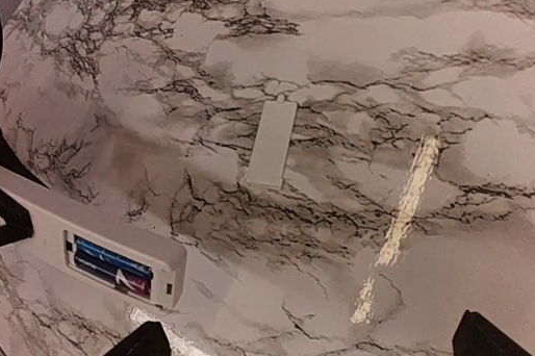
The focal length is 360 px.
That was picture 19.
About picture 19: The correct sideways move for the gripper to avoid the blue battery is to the right.
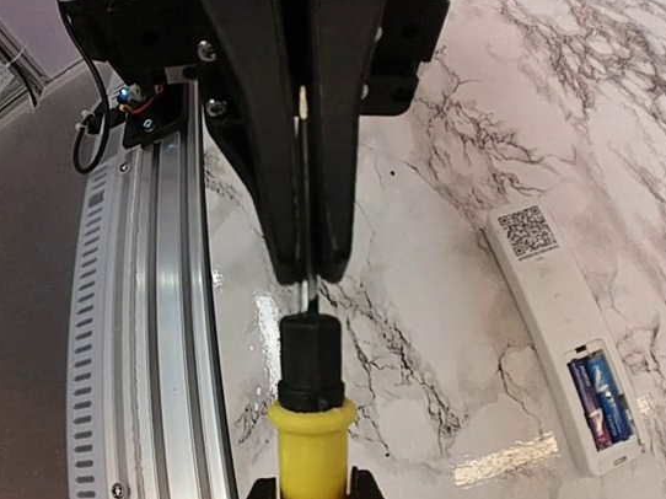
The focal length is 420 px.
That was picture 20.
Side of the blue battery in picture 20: right.
